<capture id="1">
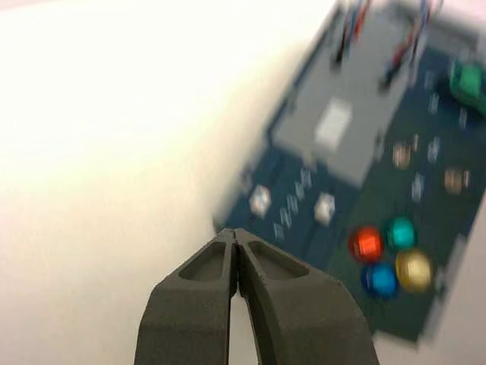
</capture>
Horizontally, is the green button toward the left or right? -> Right.
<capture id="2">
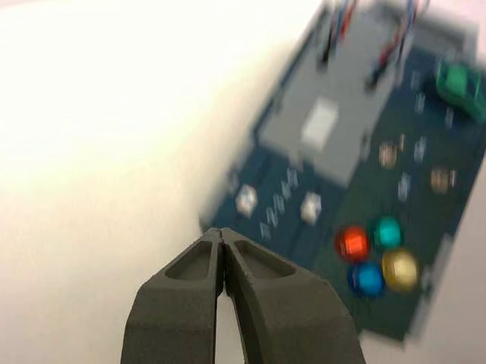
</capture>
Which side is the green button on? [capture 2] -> Right.
